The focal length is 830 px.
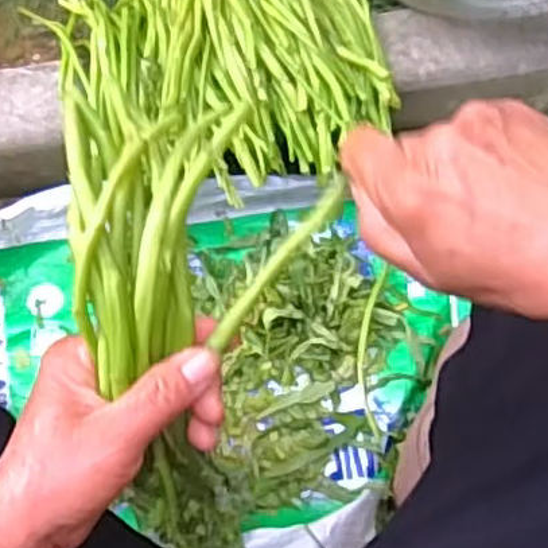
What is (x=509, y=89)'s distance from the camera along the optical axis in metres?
0.951

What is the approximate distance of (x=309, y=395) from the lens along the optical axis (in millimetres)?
888

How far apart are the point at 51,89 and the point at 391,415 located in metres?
0.489

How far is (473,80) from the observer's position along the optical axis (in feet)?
2.971

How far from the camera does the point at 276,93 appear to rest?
846 millimetres

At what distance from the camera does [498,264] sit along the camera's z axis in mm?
312

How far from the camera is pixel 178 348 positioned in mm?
361

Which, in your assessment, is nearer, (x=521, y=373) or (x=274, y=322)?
(x=521, y=373)

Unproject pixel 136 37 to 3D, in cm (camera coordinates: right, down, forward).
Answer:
(-14.5, -24.9, 85.4)

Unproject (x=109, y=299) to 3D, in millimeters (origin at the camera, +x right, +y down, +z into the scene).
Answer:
(-68, 10, 337)

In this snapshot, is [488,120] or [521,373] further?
[521,373]

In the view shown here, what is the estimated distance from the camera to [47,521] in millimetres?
337

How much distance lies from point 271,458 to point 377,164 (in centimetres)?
57.9

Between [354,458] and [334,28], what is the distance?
0.432 meters

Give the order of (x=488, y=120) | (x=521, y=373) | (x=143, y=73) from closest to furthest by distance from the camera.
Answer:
(x=488, y=120)
(x=521, y=373)
(x=143, y=73)

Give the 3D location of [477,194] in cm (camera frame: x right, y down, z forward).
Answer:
(7.1, -2.9, 31.1)

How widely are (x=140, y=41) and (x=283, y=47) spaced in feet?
0.486

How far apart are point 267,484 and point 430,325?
0.238 meters

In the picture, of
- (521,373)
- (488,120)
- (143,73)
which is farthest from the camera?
(143,73)

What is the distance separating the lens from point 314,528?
0.776 meters

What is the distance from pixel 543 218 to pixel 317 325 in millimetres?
588

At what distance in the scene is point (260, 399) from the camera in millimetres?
886
